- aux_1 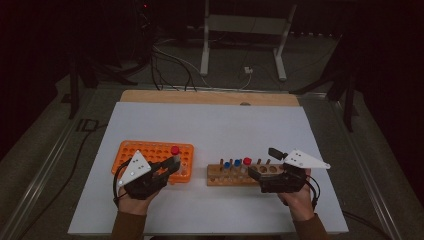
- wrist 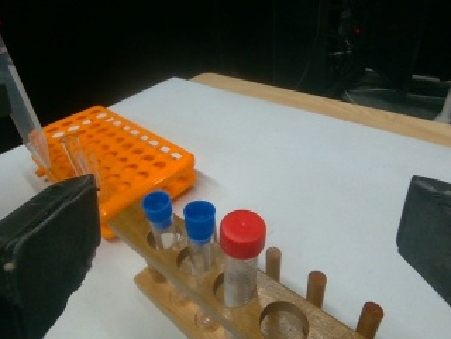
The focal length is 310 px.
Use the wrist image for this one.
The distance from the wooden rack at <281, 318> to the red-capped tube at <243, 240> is 2.2 inches.
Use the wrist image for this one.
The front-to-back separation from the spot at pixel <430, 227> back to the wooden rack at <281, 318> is 3.2 inches.
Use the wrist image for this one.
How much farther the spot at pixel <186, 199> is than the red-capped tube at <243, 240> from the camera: 8.7 inches.
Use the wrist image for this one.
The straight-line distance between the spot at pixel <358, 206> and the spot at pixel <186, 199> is 7.2 inches.
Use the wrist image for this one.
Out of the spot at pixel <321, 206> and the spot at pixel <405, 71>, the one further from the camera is the spot at pixel <405, 71>.
